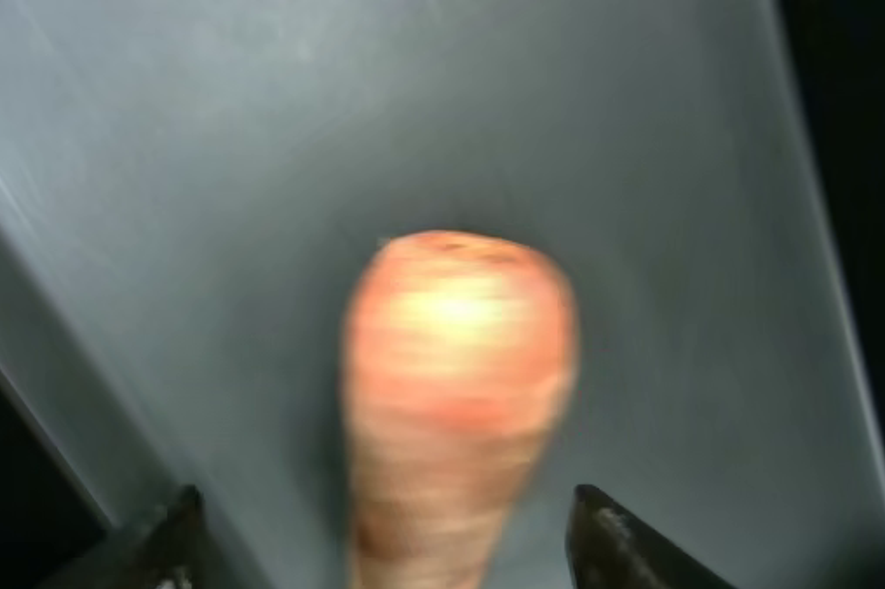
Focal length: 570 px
- How far am I from the carrot, measured at the fingertips in mm?
- 33mm
